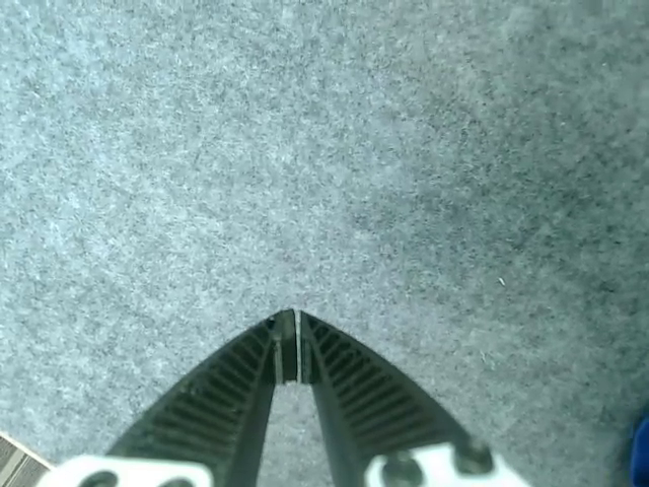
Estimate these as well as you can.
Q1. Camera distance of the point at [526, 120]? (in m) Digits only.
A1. 0.191

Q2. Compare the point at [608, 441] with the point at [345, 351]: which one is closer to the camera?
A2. point at [345, 351]

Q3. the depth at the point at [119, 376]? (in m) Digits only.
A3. 0.226

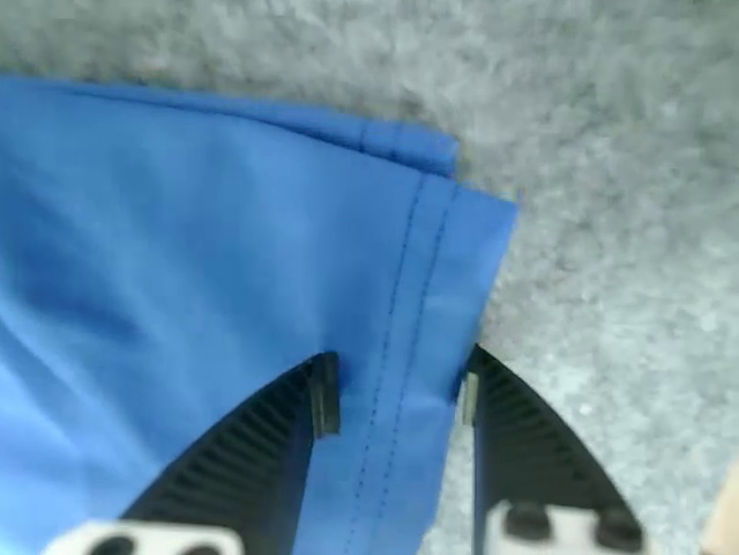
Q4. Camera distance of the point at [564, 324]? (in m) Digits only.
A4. 0.120

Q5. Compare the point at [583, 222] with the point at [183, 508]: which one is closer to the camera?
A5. point at [183, 508]

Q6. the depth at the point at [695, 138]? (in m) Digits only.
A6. 0.102

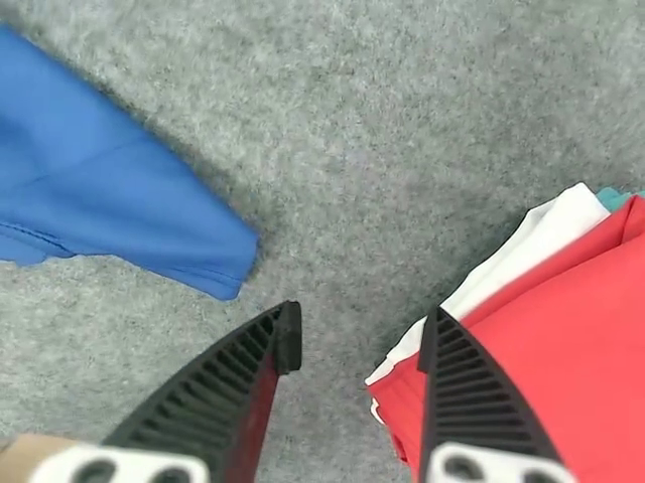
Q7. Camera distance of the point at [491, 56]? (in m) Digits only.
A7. 0.255

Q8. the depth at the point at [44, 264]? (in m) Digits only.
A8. 0.246

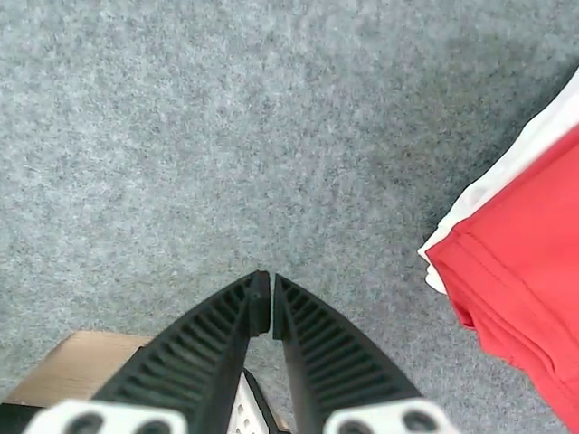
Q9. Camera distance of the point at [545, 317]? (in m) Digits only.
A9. 0.193

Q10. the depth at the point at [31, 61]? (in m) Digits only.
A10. 0.211

